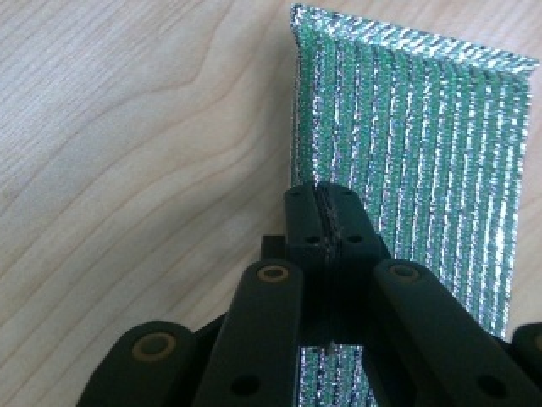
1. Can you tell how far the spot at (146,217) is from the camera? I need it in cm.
12.3 cm from the camera.
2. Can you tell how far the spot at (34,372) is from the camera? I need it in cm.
About 12.4 cm from the camera.
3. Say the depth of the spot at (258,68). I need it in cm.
Around 12.3 cm.
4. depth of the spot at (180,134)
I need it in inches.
4.8 in from the camera.
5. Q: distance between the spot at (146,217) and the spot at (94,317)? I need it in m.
Close to 0.038 m.
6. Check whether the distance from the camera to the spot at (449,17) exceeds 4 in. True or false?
True.
